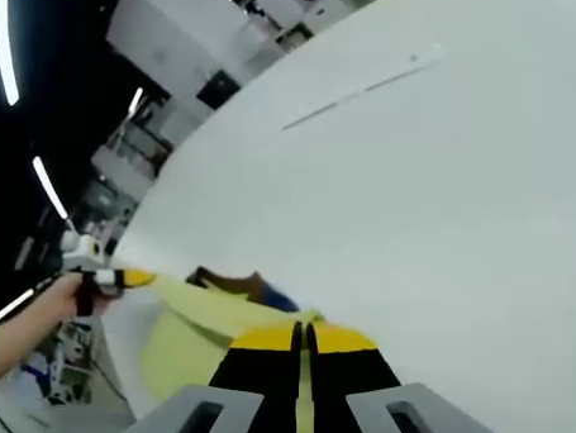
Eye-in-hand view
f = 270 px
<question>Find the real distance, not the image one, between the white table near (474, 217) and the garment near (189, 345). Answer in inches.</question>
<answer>12.3 inches</answer>
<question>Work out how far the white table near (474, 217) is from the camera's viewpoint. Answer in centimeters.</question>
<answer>14.5 centimeters</answer>
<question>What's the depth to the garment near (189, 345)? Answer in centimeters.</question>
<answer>27.9 centimeters</answer>
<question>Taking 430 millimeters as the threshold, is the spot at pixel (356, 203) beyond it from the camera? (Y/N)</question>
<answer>N</answer>
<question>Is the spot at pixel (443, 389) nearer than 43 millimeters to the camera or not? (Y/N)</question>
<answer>N</answer>
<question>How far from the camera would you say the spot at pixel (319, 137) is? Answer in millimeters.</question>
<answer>353 millimeters</answer>
